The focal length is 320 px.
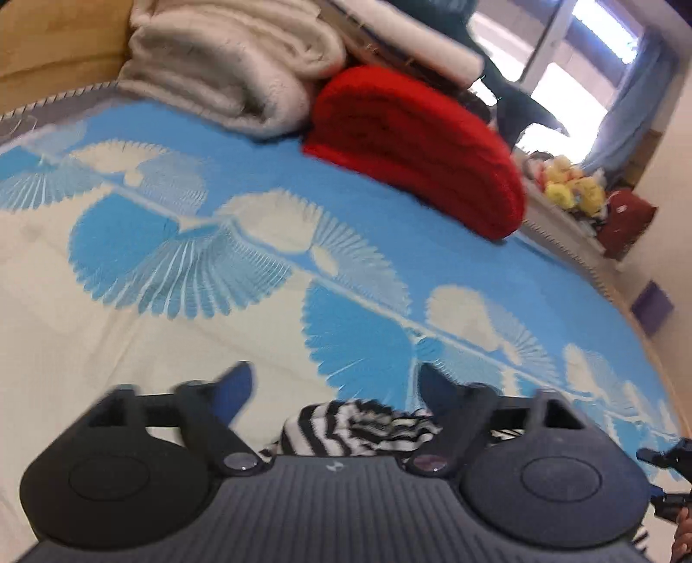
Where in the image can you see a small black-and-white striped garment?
[354, 428]

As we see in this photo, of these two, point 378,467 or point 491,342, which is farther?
point 491,342

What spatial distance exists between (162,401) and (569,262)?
1431 mm

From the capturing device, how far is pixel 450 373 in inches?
13.78

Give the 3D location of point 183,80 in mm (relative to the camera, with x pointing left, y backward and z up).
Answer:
(374, -592, 506)

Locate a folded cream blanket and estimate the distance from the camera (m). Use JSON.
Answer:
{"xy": [229, 69], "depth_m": 0.566}

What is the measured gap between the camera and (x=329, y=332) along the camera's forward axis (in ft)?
1.056

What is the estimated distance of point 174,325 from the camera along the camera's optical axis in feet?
0.818

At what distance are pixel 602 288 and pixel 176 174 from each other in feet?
5.462

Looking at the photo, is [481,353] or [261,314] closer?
[261,314]

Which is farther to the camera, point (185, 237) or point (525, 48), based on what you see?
point (525, 48)

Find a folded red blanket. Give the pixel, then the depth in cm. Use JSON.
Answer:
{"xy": [424, 151], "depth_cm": 66.1}

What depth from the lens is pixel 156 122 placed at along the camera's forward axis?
539mm

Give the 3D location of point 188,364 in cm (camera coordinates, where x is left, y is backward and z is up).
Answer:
(11.7, -23.0, -5.9)

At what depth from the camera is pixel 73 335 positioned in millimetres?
194

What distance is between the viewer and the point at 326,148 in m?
0.698

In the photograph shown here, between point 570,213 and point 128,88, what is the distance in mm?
1815

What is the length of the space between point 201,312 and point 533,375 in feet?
1.505

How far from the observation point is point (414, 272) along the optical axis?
0.486 meters

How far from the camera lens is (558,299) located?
2.329 feet
